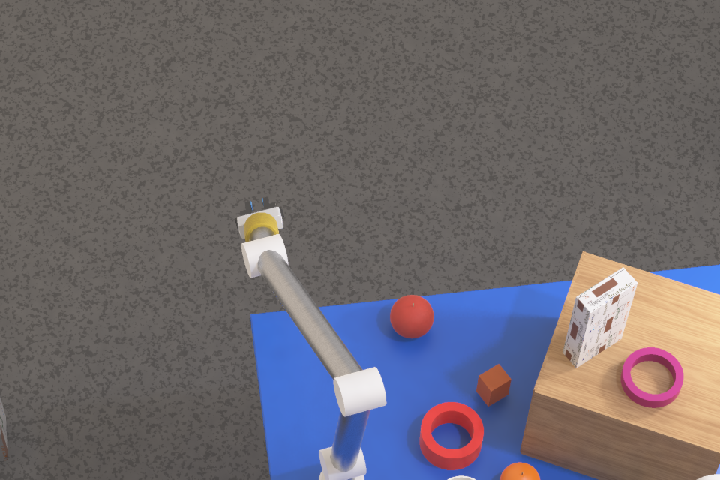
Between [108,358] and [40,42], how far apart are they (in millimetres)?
939

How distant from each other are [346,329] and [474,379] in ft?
0.833

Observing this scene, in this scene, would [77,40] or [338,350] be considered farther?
[77,40]

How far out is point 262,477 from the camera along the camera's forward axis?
4.257 m

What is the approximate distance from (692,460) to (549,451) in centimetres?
27.0

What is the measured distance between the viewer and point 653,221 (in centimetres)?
464.7

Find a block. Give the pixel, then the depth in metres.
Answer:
[493, 385], 3.426 metres

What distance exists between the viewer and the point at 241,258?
455.9 centimetres

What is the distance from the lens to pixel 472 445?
3374mm

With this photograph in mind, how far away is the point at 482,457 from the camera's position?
11.205 ft

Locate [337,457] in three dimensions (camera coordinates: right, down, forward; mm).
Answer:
(-38, 361, 3198)

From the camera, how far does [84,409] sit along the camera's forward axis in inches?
170.64

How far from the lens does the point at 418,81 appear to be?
15.921ft

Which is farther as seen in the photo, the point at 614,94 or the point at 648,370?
the point at 614,94

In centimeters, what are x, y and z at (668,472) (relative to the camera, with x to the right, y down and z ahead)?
(52.6, 39.5, 328.6)

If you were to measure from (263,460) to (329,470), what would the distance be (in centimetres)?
104.9

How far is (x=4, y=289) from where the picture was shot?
449.5 centimetres

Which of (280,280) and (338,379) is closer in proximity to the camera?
(338,379)
